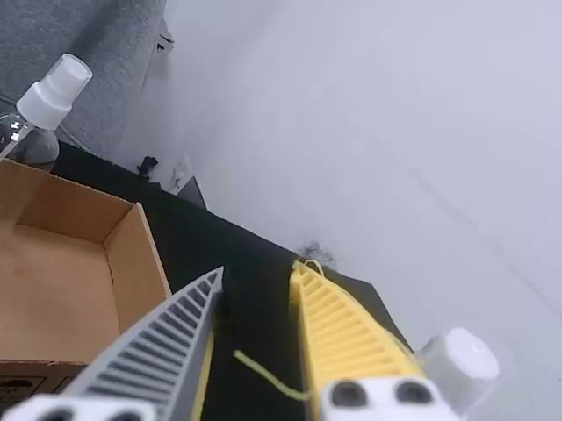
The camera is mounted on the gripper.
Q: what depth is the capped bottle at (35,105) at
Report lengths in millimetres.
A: The capped bottle at (35,105) sits about 234 mm away.
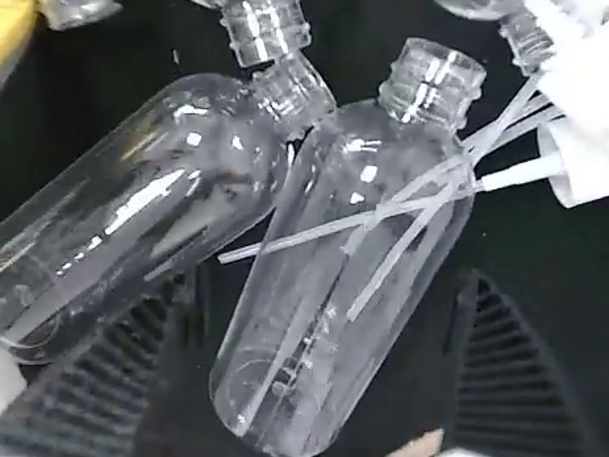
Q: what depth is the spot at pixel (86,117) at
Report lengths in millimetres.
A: The spot at pixel (86,117) sits about 173 mm away.
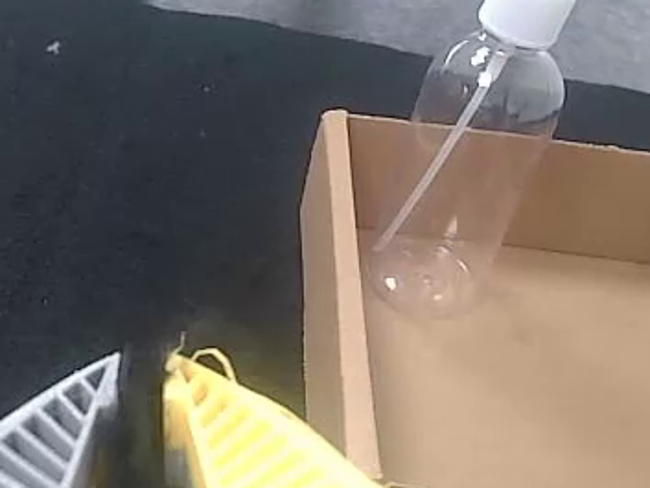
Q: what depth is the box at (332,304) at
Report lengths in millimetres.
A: The box at (332,304) sits about 250 mm away.
